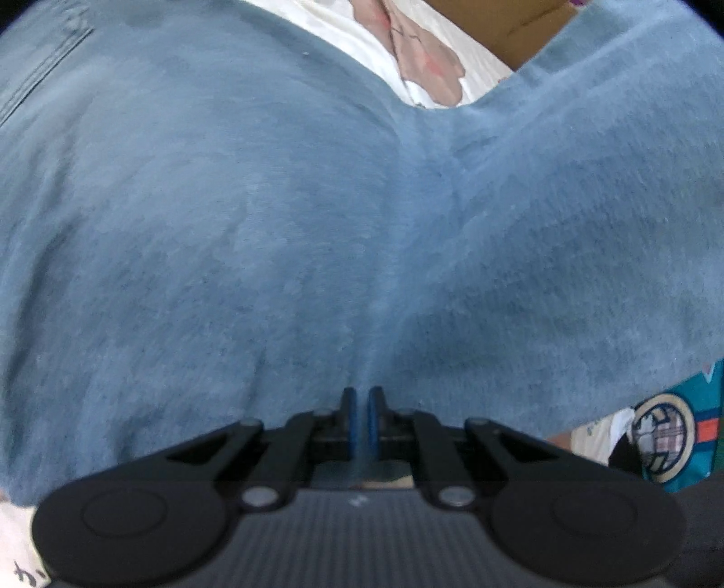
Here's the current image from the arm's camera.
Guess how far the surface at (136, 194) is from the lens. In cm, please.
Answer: 12.1
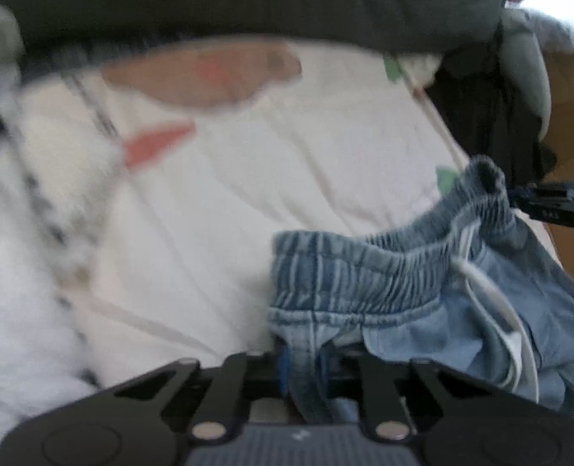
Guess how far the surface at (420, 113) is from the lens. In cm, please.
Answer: 31.9
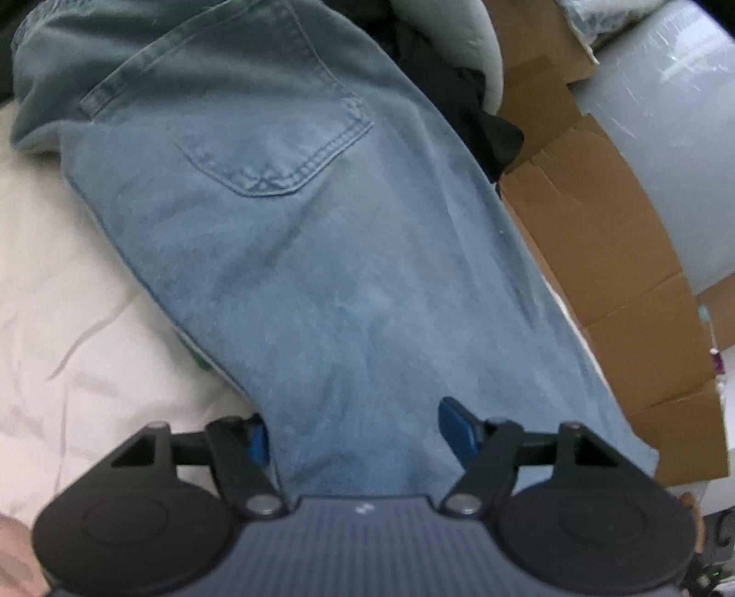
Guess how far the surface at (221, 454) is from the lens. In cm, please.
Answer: 7.7
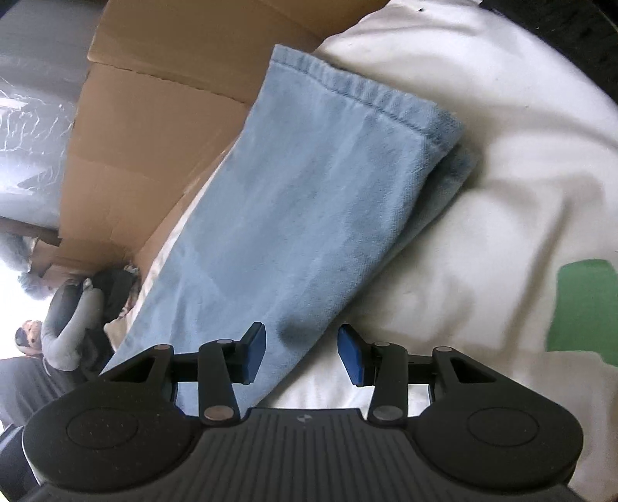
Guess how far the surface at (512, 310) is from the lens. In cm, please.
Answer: 9.5
